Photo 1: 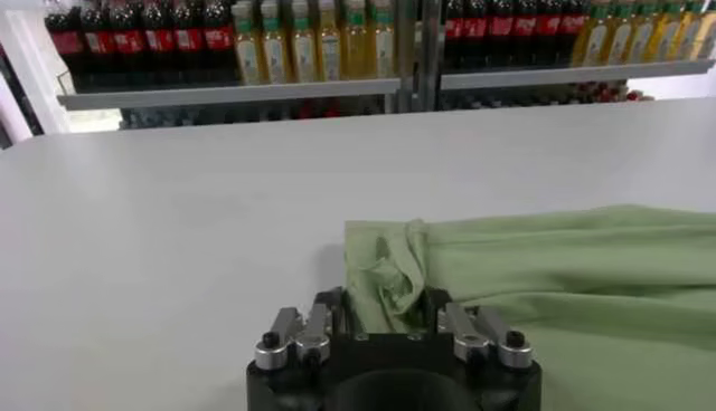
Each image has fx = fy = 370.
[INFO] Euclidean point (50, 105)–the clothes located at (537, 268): 74.3 inches
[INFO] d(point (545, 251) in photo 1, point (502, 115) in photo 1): 12.4 inches
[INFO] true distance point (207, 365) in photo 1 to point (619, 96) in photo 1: 61.3 inches
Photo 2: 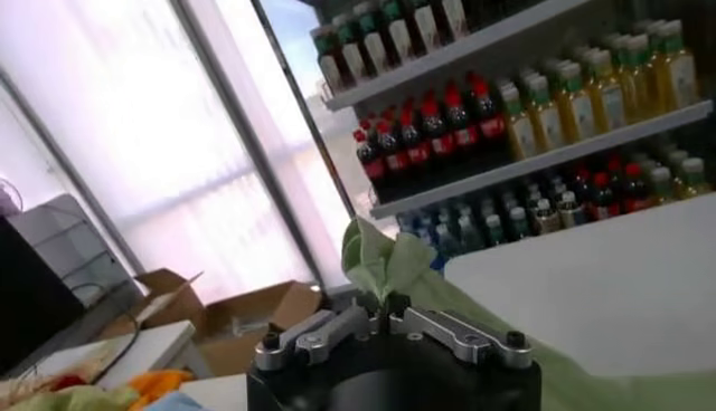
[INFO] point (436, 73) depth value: 49.9 inches
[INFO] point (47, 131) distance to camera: 82.3 inches
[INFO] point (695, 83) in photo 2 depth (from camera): 34.1 inches
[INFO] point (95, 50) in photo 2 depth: 72.1 inches
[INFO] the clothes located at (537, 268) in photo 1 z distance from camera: 10.0 inches
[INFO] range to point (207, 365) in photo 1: 8.0 inches
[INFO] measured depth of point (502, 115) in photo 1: 20.5 inches
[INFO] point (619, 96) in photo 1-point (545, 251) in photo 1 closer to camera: point (545, 251) in photo 1
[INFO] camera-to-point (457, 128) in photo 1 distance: 19.1 inches
